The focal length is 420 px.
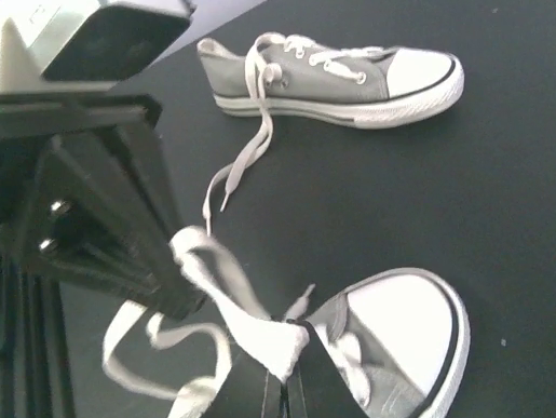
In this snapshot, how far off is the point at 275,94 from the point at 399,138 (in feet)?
0.410

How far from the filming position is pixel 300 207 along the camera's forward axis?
14.06 inches

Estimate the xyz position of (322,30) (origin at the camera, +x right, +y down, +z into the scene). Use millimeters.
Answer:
(54, -218, 511)

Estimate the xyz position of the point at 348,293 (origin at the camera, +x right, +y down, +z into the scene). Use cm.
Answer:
(4.3, 5.2, 26.2)

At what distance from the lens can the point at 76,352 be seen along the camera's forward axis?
0.335 metres

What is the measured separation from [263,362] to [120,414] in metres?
0.039

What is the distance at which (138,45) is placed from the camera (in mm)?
148

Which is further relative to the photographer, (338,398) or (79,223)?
(79,223)

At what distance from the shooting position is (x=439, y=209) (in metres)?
0.318

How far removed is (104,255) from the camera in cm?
18.0

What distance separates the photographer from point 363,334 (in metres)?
0.234

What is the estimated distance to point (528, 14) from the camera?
1.378 ft

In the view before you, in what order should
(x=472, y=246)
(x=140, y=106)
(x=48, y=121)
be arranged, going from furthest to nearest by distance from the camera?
(x=472, y=246) > (x=140, y=106) > (x=48, y=121)

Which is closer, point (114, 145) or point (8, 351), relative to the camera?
point (114, 145)

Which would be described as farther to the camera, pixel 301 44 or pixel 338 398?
pixel 301 44

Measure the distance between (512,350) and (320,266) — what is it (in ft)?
0.435

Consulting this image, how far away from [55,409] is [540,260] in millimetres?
291

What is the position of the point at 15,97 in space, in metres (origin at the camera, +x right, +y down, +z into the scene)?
(-0.098, -0.042, 0.154)

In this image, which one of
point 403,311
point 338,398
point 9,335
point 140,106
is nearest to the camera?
point 338,398

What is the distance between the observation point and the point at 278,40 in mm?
391

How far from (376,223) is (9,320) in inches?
12.70

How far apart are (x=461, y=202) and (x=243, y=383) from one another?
0.288 meters

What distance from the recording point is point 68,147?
5.86 inches
